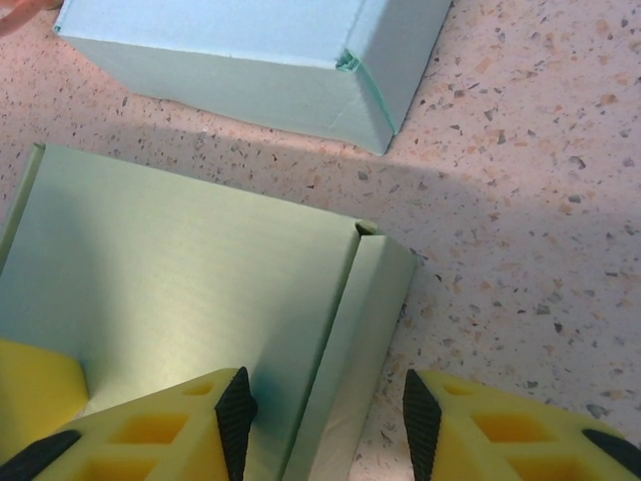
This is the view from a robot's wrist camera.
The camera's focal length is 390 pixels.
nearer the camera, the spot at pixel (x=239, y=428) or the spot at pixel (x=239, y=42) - the spot at pixel (x=239, y=428)
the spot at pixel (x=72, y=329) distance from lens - 12.7 cm
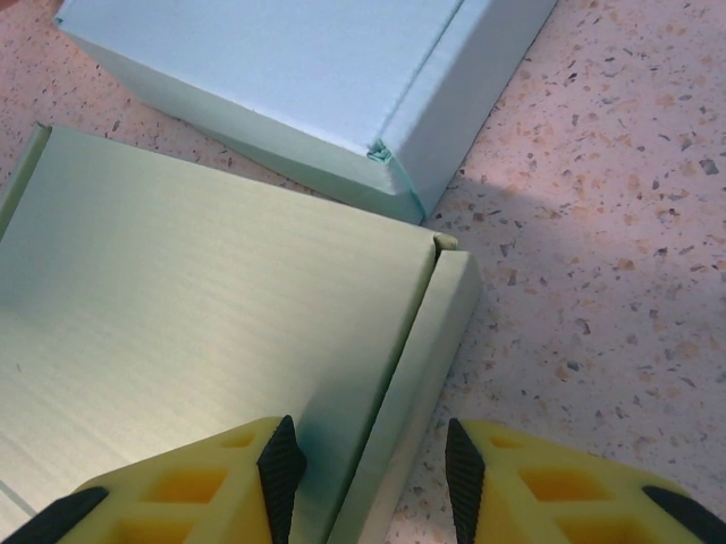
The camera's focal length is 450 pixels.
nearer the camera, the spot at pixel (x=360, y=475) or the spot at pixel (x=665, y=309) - the spot at pixel (x=360, y=475)
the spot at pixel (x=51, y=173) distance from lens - 14.2 cm
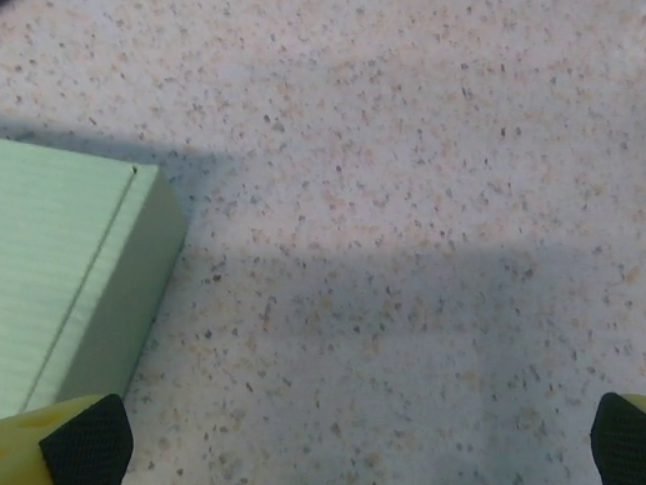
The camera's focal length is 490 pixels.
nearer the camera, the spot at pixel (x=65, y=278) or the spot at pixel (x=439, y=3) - the spot at pixel (x=65, y=278)
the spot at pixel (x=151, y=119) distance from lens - 20.6 cm
